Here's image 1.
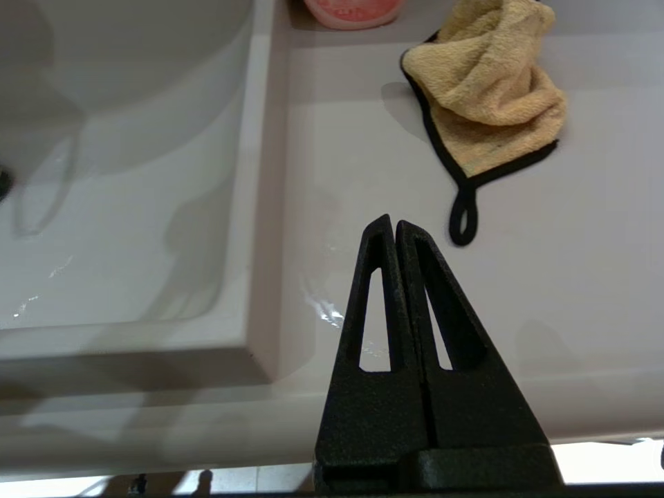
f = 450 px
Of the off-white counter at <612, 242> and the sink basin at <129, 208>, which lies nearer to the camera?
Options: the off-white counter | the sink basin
the off-white counter

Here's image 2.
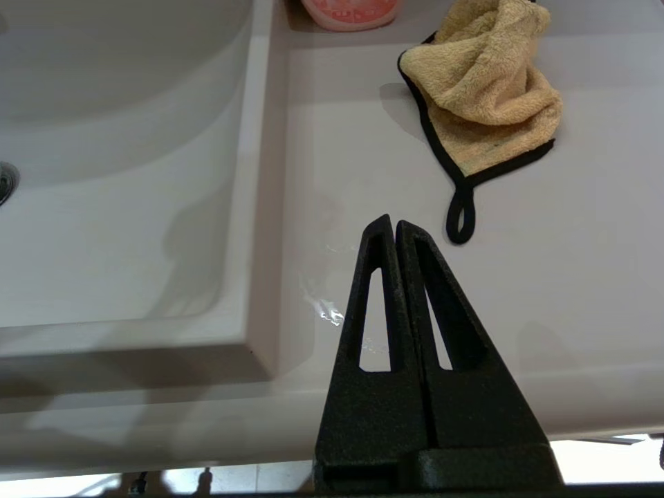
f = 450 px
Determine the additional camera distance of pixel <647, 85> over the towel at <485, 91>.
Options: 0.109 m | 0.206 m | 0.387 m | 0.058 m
0.058 m

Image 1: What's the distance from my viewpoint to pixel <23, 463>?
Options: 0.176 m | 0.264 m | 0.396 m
0.264 m

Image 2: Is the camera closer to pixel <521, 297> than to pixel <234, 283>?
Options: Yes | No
No

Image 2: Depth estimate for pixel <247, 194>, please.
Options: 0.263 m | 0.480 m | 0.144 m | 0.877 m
0.263 m

